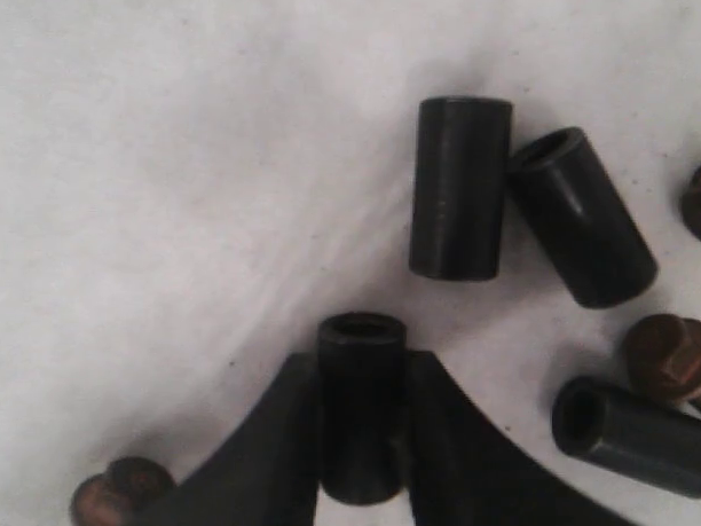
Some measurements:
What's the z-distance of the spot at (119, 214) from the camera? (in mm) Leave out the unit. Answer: 114
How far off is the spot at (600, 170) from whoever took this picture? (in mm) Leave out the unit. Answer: 110
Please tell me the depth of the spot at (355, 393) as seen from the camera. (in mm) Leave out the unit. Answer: 106
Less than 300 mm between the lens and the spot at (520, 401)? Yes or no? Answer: yes
